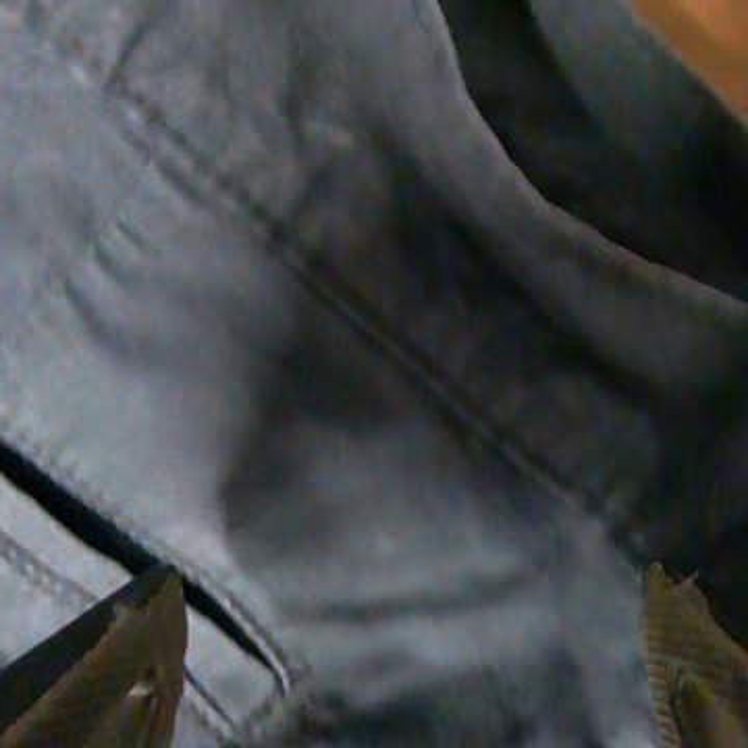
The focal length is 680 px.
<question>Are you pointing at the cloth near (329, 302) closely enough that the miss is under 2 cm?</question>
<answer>No</answer>
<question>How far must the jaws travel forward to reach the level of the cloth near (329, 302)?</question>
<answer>About 5.3 cm</answer>
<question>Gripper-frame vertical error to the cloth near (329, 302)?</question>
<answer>2.9 cm up</answer>
